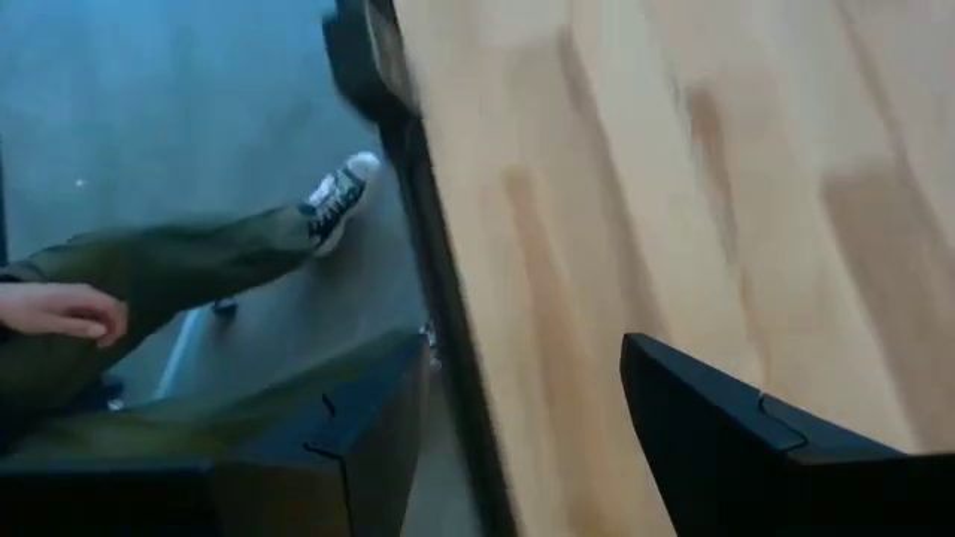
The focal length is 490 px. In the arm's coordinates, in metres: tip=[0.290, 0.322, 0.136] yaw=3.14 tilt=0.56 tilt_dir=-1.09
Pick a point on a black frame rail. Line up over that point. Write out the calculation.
Black frame rail: pixel (449, 343)
Going straight down, the gripper lands at: (583, 341)
Gap right in the picture ≈ -0.070 m
Gap up in the picture ≈ -0.002 m
Picture right, in the arm's axes = (cos(yaw), sin(yaw)) = (cos(3.14), sin(3.14)) = (-1.000, 0.002)
Picture up, in the arm's axes = (-sin(yaw), cos(yaw)) = (-0.002, -1.000)
Move = gap right × picture right + gap up × picture up = -0.070 × (-1.000, 0.002) + (-0.002) × (-0.002, -1.000) = (0.070, 0.002) m
New position = tip + move = (0.290, 0.322) + (0.070, 0.002) = (0.360, 0.324) m
Distance to move = √(0.070² + 0.002²) = 0.070 m
Lined up before moving (within 0.02 m)? 0.070 ≥ 0.02, so no
